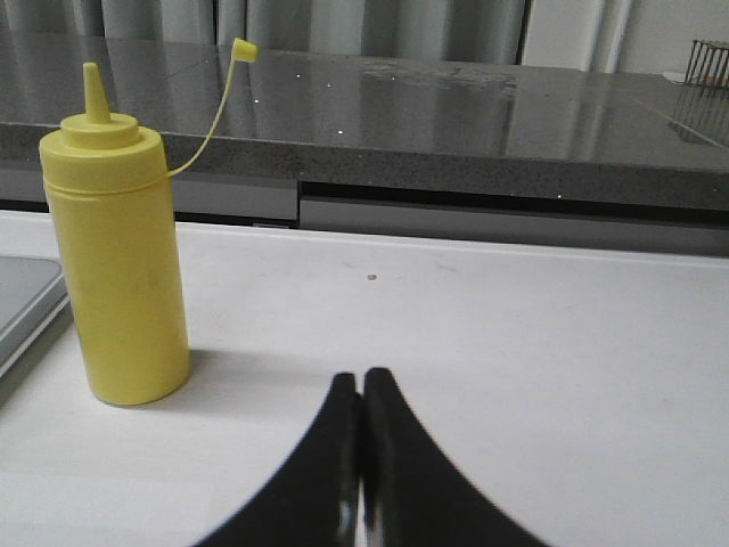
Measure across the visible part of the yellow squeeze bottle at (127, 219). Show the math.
Physical size ≈ 19.8 cm
Edge pixels: (92, 62), (167, 394)
Size in the image = √((167 - 92)² + (394 - 62)²) = 340 px
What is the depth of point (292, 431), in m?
0.34
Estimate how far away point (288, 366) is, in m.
0.40
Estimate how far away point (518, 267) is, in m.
0.55
